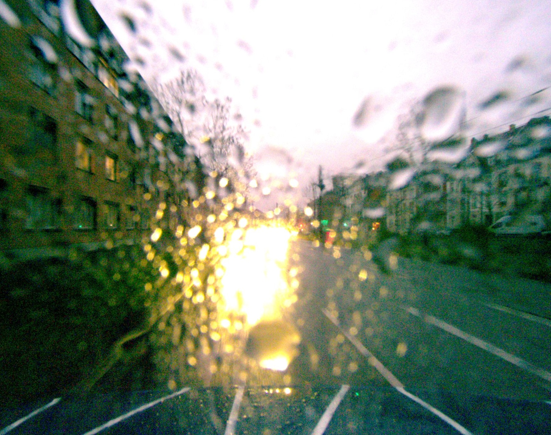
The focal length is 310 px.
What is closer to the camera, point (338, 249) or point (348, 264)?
point (348, 264)

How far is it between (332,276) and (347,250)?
34.9 feet

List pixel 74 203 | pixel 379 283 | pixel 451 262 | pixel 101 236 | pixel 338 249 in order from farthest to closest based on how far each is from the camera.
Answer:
pixel 338 249 > pixel 101 236 > pixel 74 203 > pixel 451 262 > pixel 379 283

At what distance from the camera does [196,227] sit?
5589 centimetres

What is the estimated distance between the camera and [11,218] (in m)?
11.4

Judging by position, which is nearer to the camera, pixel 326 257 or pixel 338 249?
pixel 326 257

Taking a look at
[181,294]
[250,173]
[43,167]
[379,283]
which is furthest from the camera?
[250,173]

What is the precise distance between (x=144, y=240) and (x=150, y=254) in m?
11.1

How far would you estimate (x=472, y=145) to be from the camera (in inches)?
2640

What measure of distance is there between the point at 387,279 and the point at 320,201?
3181cm

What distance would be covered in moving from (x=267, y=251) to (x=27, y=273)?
15.0m

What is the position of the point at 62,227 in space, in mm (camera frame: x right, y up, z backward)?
(-11721, -553, -15685)

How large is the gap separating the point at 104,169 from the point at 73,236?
578cm

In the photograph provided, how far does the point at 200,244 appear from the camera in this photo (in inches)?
1048

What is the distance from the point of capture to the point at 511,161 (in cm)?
5161

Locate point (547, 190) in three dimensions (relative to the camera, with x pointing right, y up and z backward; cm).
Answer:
(3590, 339, -4566)

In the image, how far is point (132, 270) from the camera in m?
10.3

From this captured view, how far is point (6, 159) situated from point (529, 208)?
58.9 metres

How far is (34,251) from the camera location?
12.6 m

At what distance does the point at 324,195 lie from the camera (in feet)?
136

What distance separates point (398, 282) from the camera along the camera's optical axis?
923cm

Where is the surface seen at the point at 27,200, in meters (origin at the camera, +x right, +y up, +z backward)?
(-11.16, 0.76, -12.76)

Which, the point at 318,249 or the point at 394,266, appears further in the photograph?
the point at 318,249
